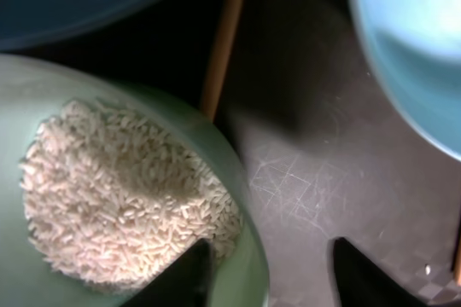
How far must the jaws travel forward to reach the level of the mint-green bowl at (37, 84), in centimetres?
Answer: Approximately 2.0 cm.
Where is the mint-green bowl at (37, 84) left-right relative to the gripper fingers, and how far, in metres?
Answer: 0.076 m to the left.
